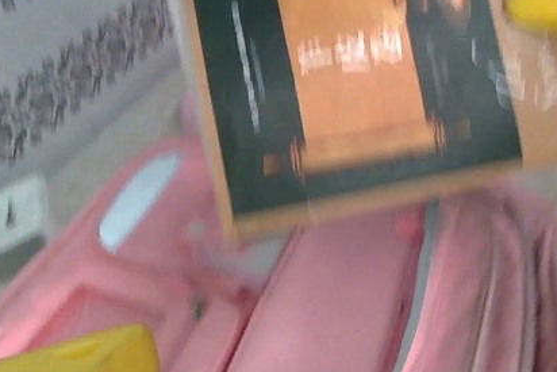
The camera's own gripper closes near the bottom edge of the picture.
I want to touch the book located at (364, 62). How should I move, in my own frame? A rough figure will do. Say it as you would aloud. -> Right zero inches; up zero inches; forward seven inches
